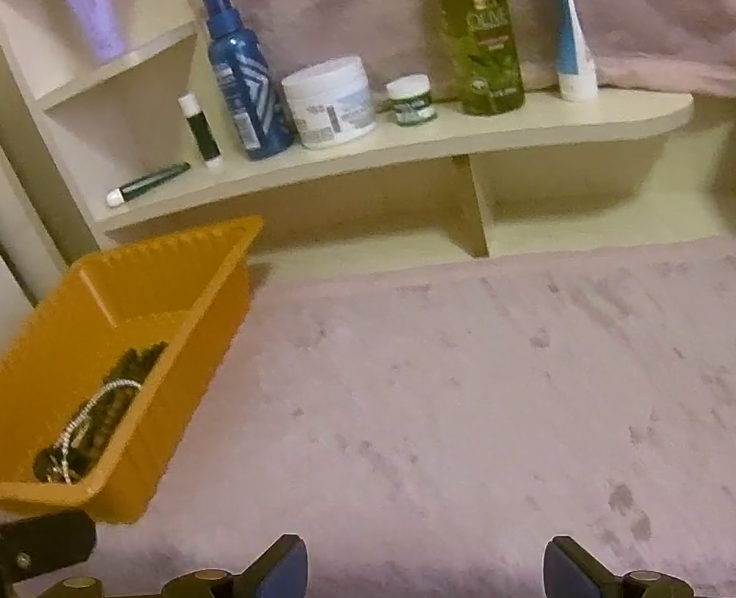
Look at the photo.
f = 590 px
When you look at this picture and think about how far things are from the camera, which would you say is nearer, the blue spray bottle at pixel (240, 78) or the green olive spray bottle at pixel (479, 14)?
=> I'd say the green olive spray bottle.
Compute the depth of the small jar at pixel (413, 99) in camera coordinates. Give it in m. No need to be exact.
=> About 0.43 m from the camera.
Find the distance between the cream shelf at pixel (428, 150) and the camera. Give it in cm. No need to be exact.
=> About 41 cm from the camera.
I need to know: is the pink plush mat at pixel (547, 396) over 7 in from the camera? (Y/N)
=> Y
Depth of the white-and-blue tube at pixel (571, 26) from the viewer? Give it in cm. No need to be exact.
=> Roughly 37 cm from the viewpoint.
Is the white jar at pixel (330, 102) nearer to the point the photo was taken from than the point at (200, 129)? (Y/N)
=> Y
